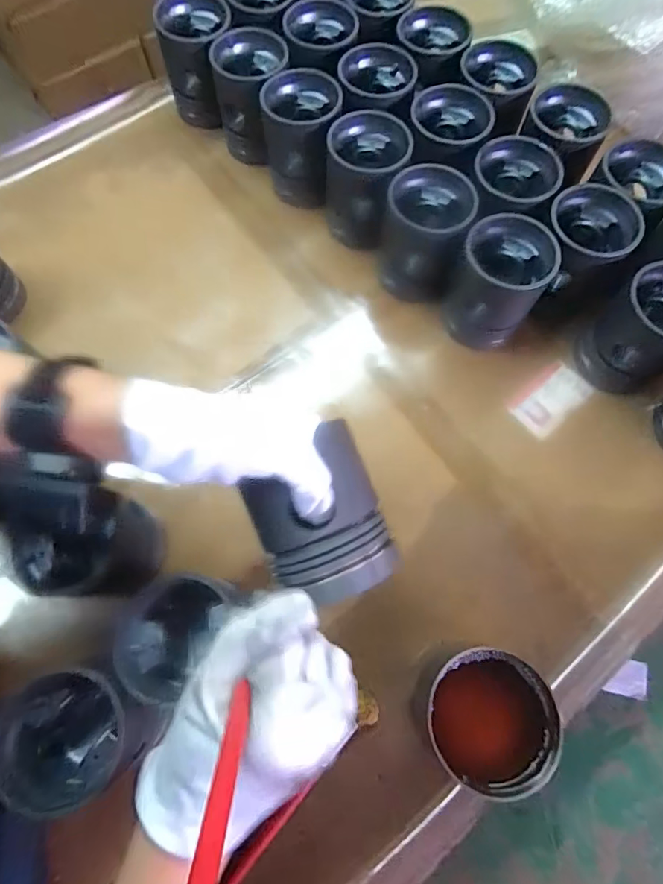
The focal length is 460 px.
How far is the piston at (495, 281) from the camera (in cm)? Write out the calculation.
Endpoints: (538, 221), (453, 338)
True span ~ 15.6 cm
Span in the image = sqrt((538 - 453)**2 + (338 - 221)**2) = 145 px
Depth = focal length * true span / span in the image = 460 * 15.6 / 145 = 49.5 cm
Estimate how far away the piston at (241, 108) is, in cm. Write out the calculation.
Endpoints: (268, 29), (239, 161)
True span ~ 17.3 cm
Span in the image = sqrt((268 - 239)**2 + (161 - 29)**2) = 135 px
Depth = focal length * true span / span in the image = 460 * 17.3 / 135 = 58.9 cm
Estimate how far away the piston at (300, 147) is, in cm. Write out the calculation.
Endpoints: (300, 68), (300, 208)
True span ~ 17.1 cm
Span in the image = 208 - 68 = 140 px
Depth = focal length * true span / span in the image = 460 * 17.1 / 140 = 56.2 cm
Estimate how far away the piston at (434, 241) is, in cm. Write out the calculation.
Endpoints: (438, 165), (418, 302)
True span ~ 15.6 cm
Span in the image = sqrt((438 - 418)**2 + (302 - 165)**2) = 138 px
Depth = focal length * true span / span in the image = 460 * 15.6 / 138 = 52.0 cm
